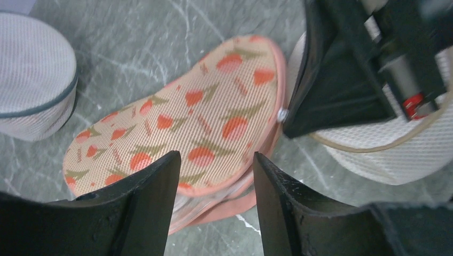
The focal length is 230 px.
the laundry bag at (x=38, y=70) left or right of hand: left
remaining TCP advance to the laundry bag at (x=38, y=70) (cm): 19
